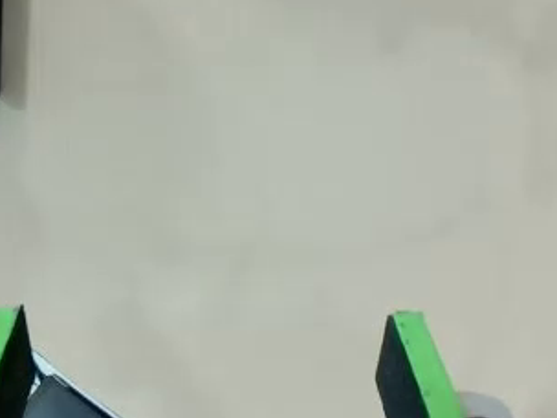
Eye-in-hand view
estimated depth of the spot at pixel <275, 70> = 27 centimetres
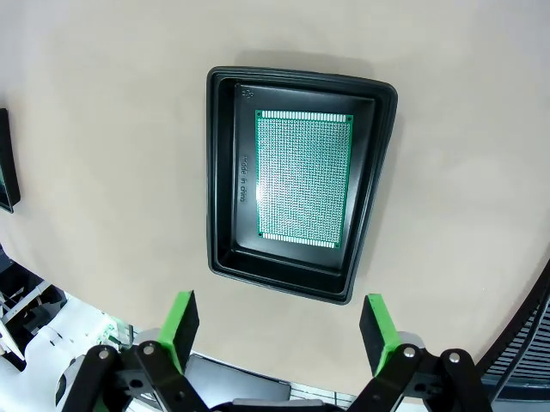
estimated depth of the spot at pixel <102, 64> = 26 centimetres
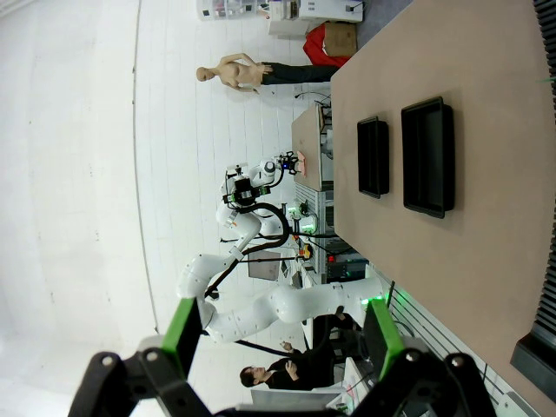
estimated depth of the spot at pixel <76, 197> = 311 centimetres
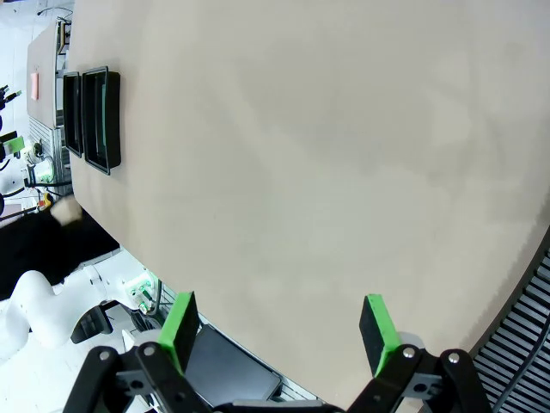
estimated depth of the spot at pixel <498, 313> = 20 centimetres
